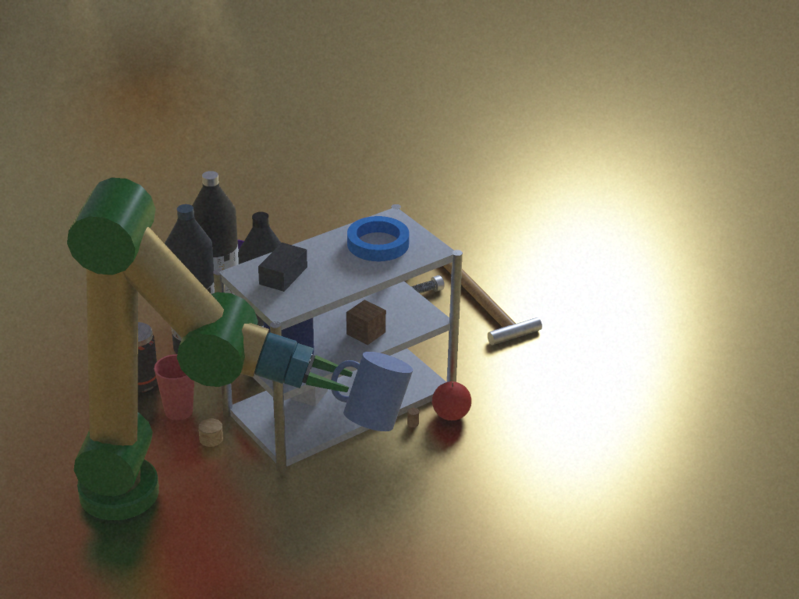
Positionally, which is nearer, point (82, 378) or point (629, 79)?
point (82, 378)

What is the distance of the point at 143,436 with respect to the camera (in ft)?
8.027

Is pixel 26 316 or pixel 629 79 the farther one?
pixel 629 79

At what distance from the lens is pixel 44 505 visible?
2478 millimetres

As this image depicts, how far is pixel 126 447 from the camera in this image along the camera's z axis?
239.6 cm

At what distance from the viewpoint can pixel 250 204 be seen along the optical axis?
3264 mm

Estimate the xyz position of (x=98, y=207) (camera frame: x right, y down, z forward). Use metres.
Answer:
(-0.434, -0.132, 2.128)

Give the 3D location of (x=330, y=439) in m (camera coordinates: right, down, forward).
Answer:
(-0.122, 0.247, 2.601)

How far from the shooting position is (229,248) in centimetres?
281.7

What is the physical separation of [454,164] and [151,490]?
4.159ft

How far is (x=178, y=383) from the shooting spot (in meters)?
2.601

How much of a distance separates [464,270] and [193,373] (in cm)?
94.2

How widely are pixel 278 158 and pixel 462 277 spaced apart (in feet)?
2.145

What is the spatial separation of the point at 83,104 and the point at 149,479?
4.721ft

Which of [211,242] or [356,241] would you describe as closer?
[356,241]

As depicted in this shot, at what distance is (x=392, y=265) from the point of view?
252.2 centimetres

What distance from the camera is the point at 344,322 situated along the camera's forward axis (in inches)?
103.78

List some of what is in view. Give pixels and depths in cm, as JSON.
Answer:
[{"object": "cylinder", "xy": [413, 417], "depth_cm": 264.1}]
